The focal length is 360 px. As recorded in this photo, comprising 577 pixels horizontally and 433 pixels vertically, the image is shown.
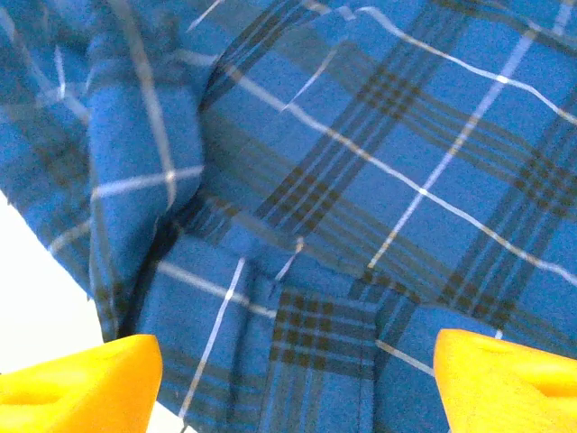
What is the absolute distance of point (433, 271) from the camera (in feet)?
0.73

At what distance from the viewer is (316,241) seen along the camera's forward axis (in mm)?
230

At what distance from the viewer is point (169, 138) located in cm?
18.0

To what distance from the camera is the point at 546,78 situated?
254mm

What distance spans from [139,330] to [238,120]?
0.16 m

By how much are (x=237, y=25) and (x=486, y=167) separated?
0.743ft

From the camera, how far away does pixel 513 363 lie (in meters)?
0.07

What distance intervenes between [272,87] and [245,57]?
3.8 cm

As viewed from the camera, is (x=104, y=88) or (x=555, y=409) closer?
(x=555, y=409)

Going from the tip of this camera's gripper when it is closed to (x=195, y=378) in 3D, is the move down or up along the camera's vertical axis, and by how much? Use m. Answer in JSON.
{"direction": "down", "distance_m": 0.047}

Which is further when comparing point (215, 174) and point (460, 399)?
point (215, 174)

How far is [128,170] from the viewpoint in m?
0.17

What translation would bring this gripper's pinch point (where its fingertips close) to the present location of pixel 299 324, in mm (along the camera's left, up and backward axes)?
(-4, -23, -104)

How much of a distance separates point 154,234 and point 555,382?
0.18m

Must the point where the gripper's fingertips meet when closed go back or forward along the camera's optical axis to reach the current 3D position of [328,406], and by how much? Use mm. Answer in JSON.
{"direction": "forward", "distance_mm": 86}

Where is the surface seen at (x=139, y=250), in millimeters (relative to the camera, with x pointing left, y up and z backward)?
(75, -15, -178)

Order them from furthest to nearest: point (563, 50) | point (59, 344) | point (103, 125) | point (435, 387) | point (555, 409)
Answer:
point (563, 50) → point (59, 344) → point (435, 387) → point (103, 125) → point (555, 409)

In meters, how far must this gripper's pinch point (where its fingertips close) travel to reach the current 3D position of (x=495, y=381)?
0.05

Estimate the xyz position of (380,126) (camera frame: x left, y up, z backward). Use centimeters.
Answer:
(-6.7, 6.7, -25.6)

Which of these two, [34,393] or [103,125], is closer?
[34,393]

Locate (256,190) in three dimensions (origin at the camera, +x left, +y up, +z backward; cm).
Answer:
(2.2, 2.0, -24.3)

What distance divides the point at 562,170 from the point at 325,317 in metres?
0.19

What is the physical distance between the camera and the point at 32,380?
0.07 meters

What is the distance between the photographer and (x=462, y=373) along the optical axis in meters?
0.08

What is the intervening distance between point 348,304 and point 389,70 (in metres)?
0.18

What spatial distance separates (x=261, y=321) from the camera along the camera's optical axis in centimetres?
19.9

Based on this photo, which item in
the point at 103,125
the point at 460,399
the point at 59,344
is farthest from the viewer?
the point at 59,344
